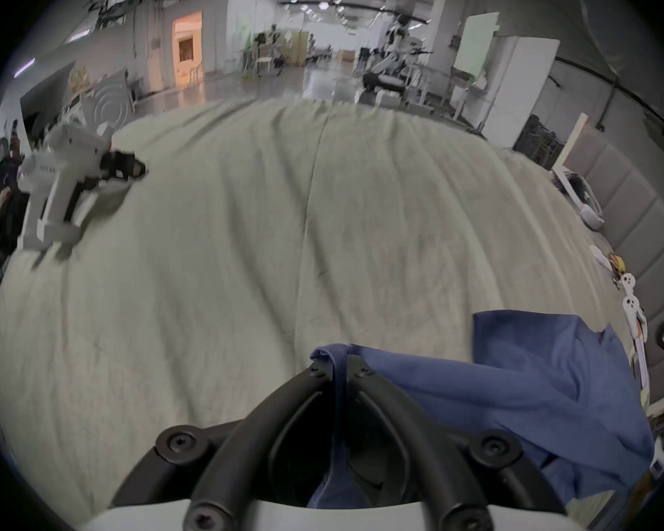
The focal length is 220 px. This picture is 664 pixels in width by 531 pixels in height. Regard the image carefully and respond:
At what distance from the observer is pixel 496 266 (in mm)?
206

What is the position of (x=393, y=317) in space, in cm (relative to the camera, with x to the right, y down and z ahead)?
(4.8, 4.0, 16.2)

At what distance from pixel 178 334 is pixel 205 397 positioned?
0.052 m

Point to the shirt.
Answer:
(531, 406)

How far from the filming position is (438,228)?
229mm

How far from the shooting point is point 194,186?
0.764 feet

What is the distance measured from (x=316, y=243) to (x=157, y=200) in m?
0.222

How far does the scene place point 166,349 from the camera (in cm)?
12.5

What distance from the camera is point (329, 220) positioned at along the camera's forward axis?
0.705ft

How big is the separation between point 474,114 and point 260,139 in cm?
383.0

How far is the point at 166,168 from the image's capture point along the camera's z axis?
0.261 meters

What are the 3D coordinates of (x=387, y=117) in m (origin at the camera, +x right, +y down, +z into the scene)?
(0.141, -0.389, 0.473)

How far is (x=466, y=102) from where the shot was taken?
8.445 feet

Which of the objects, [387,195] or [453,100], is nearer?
[387,195]

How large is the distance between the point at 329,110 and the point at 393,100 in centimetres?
277.3

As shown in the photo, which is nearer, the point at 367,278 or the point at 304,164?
the point at 367,278

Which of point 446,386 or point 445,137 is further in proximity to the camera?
point 445,137

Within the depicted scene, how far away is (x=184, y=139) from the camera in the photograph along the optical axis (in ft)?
1.060
